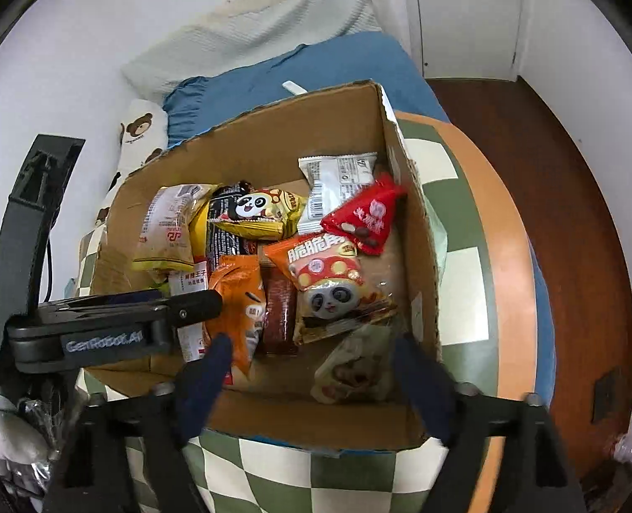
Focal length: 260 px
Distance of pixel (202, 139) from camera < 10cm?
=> no
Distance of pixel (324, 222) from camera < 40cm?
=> yes
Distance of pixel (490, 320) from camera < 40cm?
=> yes
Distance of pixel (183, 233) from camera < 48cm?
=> yes
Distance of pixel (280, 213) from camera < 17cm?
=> no
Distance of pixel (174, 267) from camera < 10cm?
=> no
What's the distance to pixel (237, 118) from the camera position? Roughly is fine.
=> roughly 21cm
